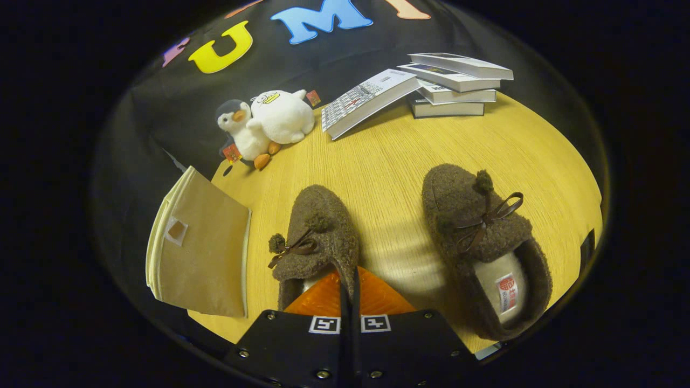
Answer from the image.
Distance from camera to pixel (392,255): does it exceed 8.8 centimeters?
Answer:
yes
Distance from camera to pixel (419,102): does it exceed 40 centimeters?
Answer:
no
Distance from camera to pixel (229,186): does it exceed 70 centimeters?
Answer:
no
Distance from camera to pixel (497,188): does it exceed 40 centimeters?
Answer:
no
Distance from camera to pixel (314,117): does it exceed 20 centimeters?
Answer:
yes
